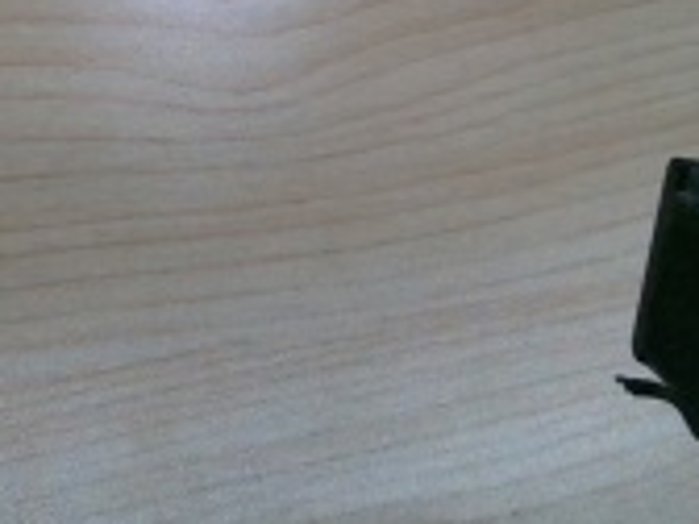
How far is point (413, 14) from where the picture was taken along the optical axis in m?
0.180

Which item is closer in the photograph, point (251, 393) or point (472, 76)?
point (251, 393)

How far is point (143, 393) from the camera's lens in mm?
122

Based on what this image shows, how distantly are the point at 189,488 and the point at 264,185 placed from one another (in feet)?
0.171

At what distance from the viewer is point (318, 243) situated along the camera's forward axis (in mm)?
143

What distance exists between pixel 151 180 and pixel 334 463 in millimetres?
52

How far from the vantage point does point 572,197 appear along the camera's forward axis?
0.161 m

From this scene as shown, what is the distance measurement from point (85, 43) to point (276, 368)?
0.231 ft

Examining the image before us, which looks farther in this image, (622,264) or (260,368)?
(622,264)

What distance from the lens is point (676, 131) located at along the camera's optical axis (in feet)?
0.579

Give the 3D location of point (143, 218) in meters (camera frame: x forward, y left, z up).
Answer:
(0.138, 0.032, 0.007)

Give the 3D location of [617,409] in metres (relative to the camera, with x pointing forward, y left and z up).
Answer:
(0.140, -0.036, -0.020)

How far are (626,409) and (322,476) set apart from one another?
46 mm

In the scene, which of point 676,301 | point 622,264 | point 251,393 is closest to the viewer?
point 676,301

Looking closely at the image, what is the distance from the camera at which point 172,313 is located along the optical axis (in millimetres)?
130

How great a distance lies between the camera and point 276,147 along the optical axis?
0.499 feet

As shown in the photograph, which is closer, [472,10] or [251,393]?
[251,393]

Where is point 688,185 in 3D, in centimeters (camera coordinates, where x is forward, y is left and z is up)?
(9.3, -3.1, 0.8)

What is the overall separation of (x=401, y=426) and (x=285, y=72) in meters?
0.068

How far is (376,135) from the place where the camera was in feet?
0.522

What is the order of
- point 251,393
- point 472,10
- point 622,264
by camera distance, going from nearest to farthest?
1. point 251,393
2. point 622,264
3. point 472,10

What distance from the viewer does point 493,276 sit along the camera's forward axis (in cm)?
14.8

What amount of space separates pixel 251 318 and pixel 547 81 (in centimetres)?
7.9
